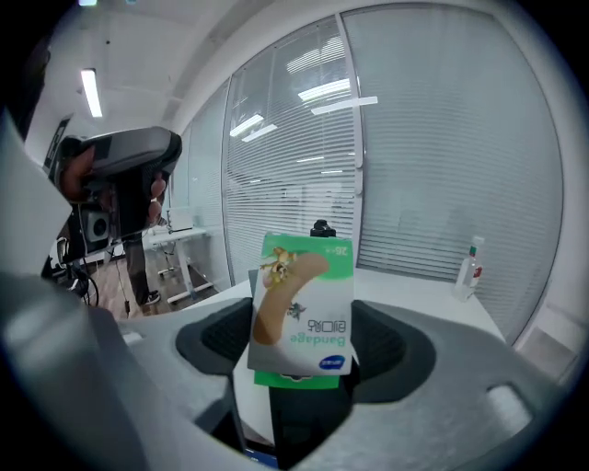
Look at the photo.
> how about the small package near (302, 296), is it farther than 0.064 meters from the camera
yes
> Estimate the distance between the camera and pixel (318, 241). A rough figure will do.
0.11 meters
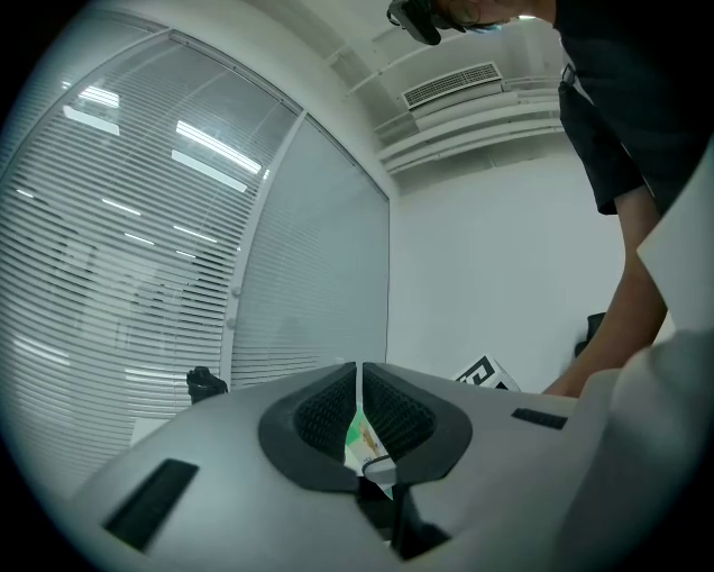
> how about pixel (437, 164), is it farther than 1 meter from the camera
yes
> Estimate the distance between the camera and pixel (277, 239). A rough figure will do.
0.64 meters
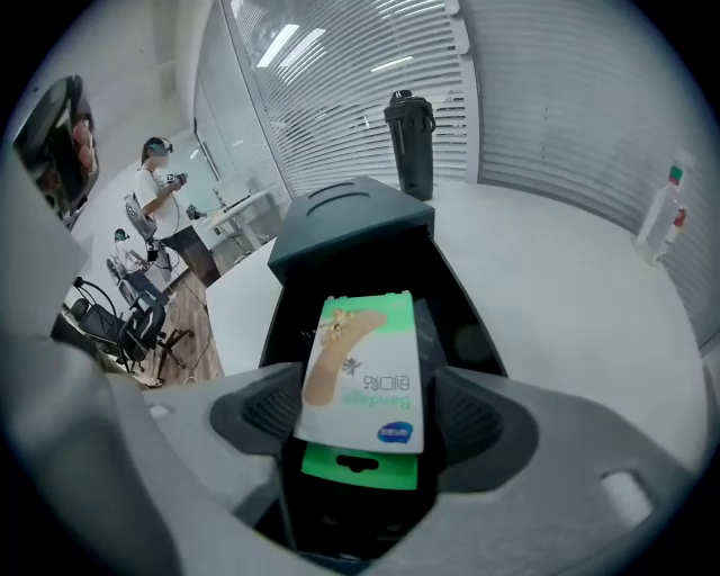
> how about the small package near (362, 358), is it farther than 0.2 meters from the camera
no
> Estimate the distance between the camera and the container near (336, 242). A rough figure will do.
0.13 meters
